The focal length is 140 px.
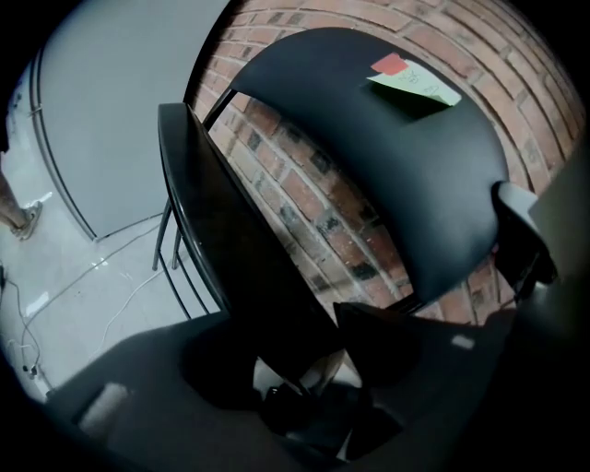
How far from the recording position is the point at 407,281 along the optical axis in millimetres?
204

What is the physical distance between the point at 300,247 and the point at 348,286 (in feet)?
0.45

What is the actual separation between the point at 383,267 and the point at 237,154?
42.0cm

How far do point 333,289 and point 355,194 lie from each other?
213mm

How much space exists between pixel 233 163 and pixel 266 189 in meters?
0.14

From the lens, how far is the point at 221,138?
325 millimetres

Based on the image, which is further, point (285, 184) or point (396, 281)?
point (285, 184)

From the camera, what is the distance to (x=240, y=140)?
0.957 ft

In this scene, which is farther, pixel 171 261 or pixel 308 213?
pixel 171 261

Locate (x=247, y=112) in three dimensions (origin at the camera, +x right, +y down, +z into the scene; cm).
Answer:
(-11.9, -28.7, 24.8)

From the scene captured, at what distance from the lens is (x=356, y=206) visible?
212 millimetres

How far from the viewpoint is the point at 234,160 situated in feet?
1.07

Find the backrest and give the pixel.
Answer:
[388, 139]

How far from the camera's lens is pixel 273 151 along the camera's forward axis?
25.6 centimetres

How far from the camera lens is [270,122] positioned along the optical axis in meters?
0.23

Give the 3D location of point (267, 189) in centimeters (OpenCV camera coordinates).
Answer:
(-7.0, -10.5, 30.1)

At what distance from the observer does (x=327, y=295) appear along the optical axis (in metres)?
0.32

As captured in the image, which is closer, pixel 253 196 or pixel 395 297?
pixel 395 297
